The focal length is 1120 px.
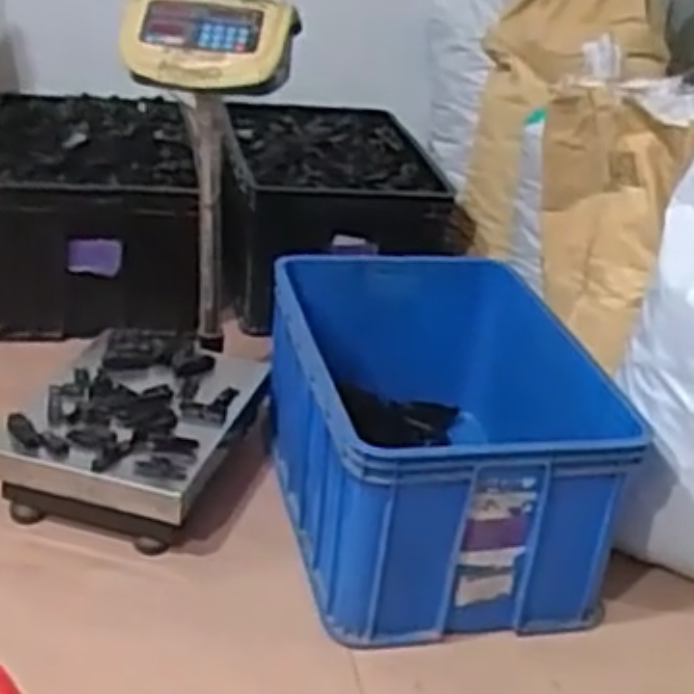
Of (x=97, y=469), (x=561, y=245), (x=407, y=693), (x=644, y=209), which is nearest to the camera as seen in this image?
(x=407, y=693)

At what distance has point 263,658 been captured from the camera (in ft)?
4.671

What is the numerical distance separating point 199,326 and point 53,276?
0.280m

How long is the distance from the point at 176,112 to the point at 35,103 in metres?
0.285

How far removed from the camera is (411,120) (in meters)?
2.576

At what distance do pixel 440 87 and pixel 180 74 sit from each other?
98.1 centimetres

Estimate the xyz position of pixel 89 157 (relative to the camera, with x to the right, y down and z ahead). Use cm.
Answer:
(-50.2, -37.1, 220.9)

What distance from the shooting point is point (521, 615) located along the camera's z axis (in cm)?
150.3

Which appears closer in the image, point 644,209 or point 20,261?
point 644,209

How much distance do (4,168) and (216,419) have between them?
0.691 m

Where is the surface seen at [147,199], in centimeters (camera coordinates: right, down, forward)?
(-35.6, -26.4, 202.0)

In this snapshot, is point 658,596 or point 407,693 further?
point 658,596

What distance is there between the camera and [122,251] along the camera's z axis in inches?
79.24

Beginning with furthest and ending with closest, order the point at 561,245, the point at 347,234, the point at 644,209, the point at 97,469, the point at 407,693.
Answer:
the point at 347,234 > the point at 561,245 > the point at 644,209 > the point at 97,469 > the point at 407,693

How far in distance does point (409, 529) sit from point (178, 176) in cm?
97.8

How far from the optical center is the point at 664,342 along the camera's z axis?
157.7cm

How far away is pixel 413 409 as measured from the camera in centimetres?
198.8

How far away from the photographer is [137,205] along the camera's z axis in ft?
6.611

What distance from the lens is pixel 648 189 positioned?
68.33 inches

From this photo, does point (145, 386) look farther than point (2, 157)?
No

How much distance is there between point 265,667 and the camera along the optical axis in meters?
1.406

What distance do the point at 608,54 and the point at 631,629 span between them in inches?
42.39

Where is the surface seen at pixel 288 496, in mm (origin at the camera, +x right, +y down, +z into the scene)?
(-90, 229, 1730)
